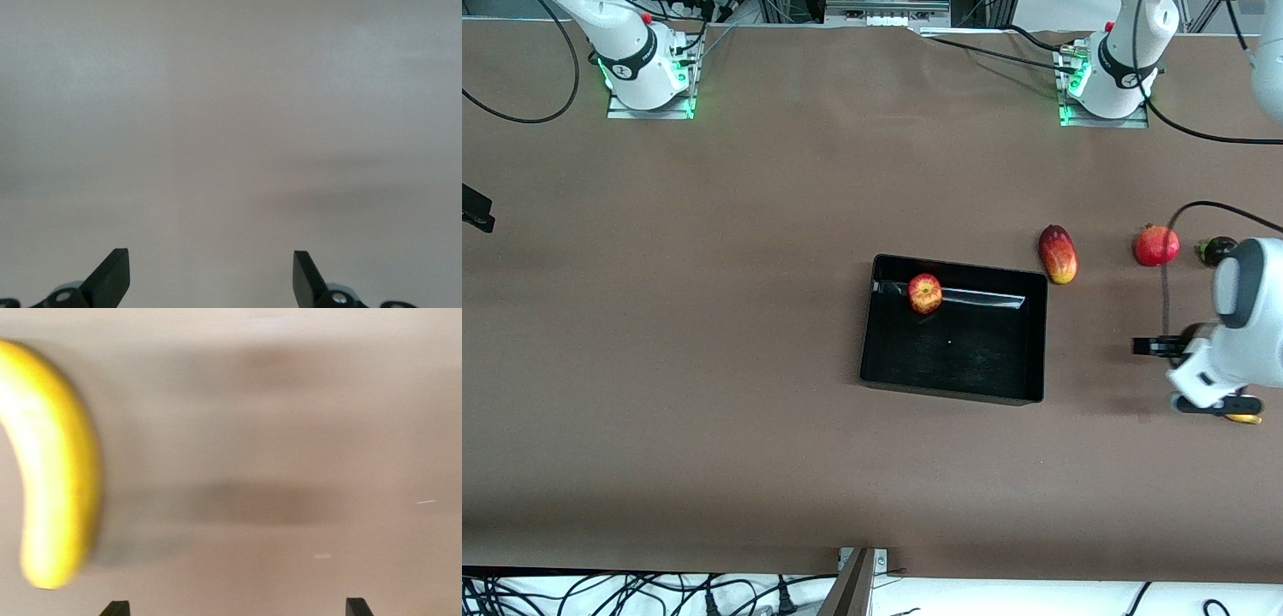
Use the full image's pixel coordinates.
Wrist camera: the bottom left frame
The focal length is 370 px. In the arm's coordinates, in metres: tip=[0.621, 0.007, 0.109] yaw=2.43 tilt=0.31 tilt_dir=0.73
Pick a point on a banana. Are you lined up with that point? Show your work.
Banana: at (48, 466)
Going straight down, the gripper lands at: (254, 491)
Gap right in the image ≈ -0.129 m
Gap up in the image ≈ 0.035 m
Image right, in the arm's axes = (cos(yaw), sin(yaw)) = (cos(2.43), sin(2.43)) = (-0.757, 0.653)
Image up, in the arm's axes = (-sin(yaw), cos(yaw)) = (-0.653, -0.757)
Move = gap right × image right + gap up × image up = -0.129 × (-0.757, 0.653) + 0.035 × (-0.653, -0.757) = (0.075, -0.111) m
Goal = tip + move = (0.621, 0.007) + (0.075, -0.111) = (0.696, -0.104) m
Distance to move = √(0.075² + (-0.111)²) = 0.134 m
Lined up (within 0.02 m)? 0.134 ≥ 0.02, so no
